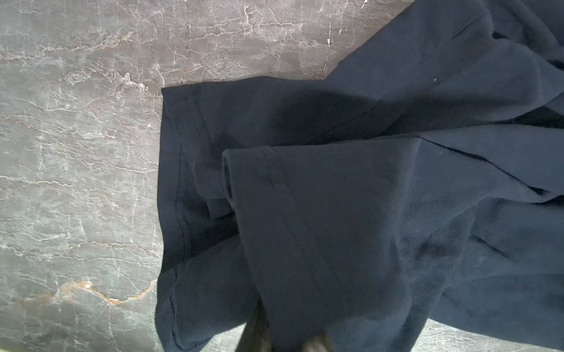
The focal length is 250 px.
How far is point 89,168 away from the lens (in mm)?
212

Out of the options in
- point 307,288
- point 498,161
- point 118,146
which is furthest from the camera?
point 118,146

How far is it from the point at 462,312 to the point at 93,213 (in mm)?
318

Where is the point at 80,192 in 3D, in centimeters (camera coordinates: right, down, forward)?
(-16.8, 1.2, 21.3)

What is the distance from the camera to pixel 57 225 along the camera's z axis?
0.704 feet

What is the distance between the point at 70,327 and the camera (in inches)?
8.77

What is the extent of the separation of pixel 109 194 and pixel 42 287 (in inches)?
3.58

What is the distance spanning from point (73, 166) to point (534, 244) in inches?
14.90

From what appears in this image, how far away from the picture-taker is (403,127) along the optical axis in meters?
0.19

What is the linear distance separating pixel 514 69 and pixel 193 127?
252 mm

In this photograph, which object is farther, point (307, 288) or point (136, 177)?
point (136, 177)

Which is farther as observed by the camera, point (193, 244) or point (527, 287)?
point (527, 287)

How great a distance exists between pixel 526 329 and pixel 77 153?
15.79 inches

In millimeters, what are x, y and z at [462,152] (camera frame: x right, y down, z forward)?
(137, -17, 189)

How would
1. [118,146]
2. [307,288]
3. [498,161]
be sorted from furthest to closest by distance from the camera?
[118,146] > [498,161] > [307,288]

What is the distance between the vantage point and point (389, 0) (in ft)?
0.68

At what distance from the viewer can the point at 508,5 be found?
188 millimetres

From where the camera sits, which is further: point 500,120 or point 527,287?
point 527,287

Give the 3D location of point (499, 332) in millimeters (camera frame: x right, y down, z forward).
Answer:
(184, 123, 222)

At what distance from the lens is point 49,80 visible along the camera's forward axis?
8.03 inches

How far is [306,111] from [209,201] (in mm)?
96

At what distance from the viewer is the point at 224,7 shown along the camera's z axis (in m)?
0.20

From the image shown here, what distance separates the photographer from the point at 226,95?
197 mm
